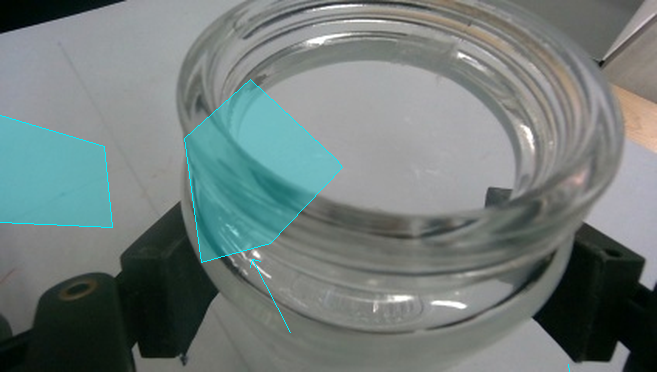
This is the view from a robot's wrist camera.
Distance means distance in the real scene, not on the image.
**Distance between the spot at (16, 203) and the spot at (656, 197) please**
Straight line: 411 millimeters.

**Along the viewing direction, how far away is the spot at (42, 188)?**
It's roughly 217 millimeters from the lens.

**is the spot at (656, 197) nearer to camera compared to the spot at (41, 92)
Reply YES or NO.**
YES.

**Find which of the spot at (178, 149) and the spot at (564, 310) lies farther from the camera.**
I think the spot at (178, 149).

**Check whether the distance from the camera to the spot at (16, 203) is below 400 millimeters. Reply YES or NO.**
YES.

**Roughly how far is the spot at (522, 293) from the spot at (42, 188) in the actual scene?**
~271 millimeters

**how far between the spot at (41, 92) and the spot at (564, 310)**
About 366 millimeters.

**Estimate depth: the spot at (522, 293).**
The spot at (522, 293) sits about 72 millimeters away.

